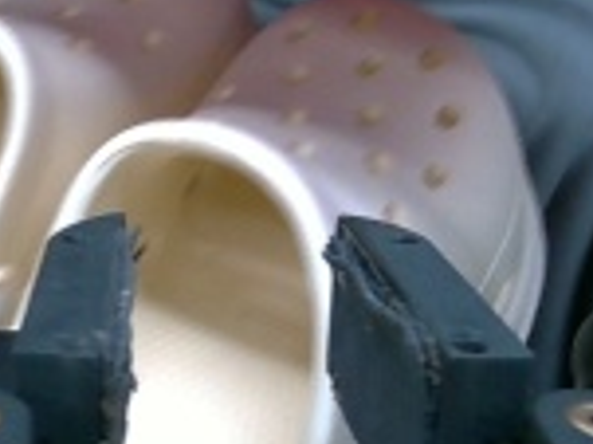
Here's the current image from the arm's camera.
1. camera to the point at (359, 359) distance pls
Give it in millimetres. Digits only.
93
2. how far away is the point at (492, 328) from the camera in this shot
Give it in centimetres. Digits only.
8.2
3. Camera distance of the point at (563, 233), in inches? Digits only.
11.8
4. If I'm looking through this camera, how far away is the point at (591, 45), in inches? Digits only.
13.4
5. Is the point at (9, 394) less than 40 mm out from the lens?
No
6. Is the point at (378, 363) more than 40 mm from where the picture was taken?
Yes
